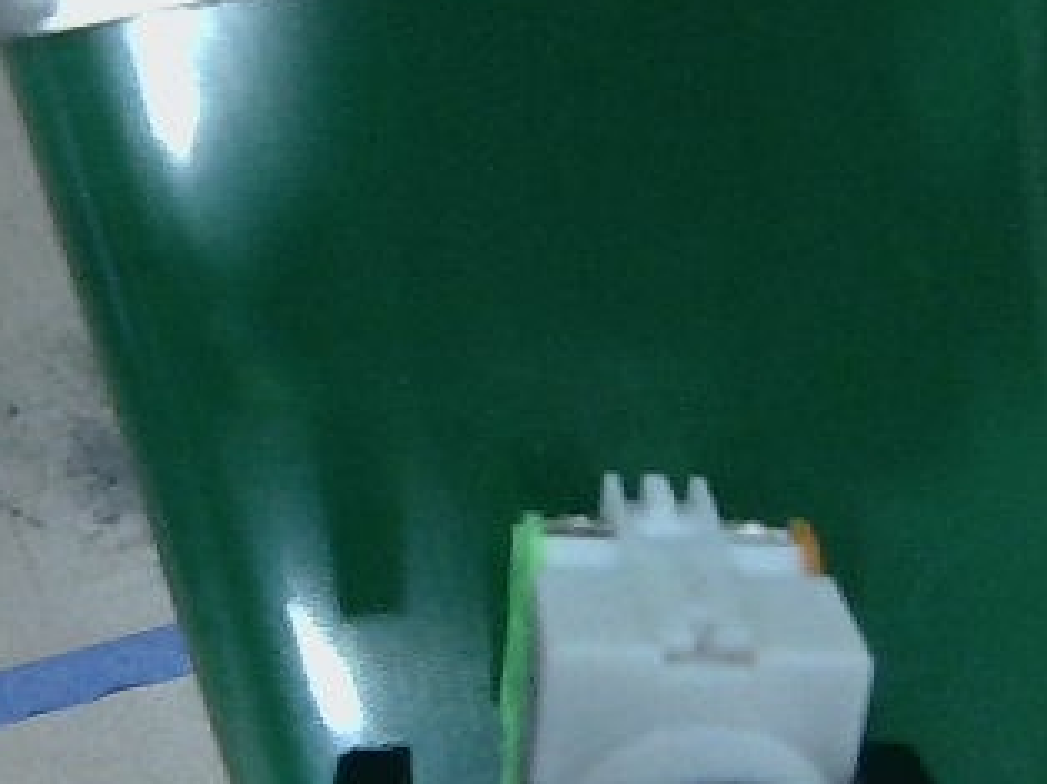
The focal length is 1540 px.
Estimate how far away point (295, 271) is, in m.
0.160
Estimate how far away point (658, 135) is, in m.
0.160
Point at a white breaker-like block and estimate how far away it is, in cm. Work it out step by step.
Position in the image: (698, 652)
Opposite edges: (532, 719), (861, 735)
Span in pixels = √((861 - 532)² + (735 - 719)²) = 329 px
True span ≈ 2.9 cm
Distance from the camera = focal length · true span / span in pixels = 1540 · 2.9 / 329 = 13.6 cm
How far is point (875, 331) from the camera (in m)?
0.170
